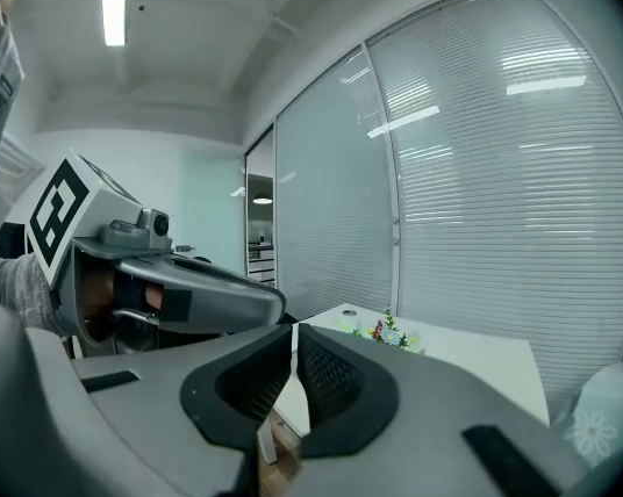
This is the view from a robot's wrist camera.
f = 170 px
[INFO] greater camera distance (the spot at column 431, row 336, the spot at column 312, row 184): the spot at column 312, row 184
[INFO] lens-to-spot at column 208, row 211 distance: 6.7 ft
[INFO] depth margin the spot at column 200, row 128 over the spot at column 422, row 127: 4.0 ft
